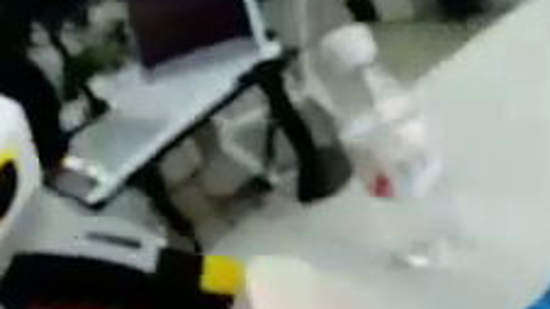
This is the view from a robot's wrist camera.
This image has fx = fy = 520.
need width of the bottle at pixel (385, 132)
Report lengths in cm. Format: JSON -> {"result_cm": 5.5}
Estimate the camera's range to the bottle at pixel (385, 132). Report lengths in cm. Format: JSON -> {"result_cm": 31.6}
